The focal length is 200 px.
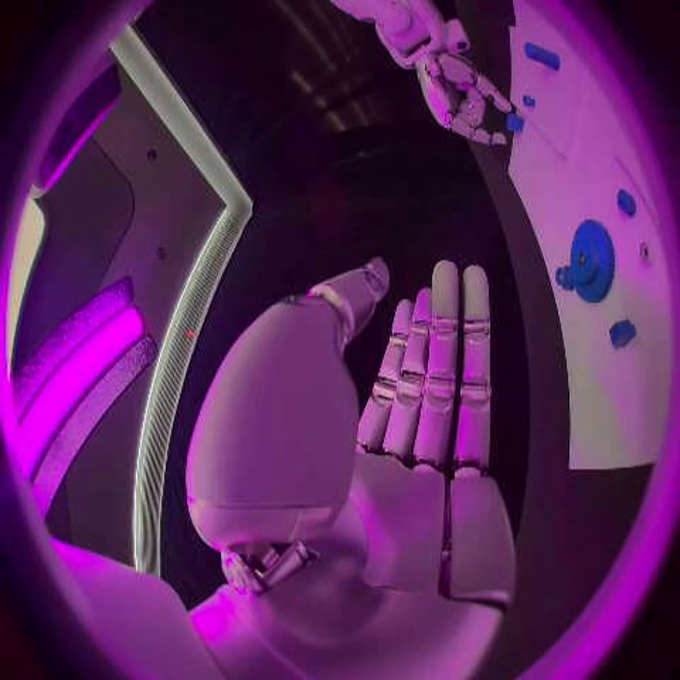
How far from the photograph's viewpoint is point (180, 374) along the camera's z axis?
914 millimetres

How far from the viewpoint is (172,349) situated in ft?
2.911
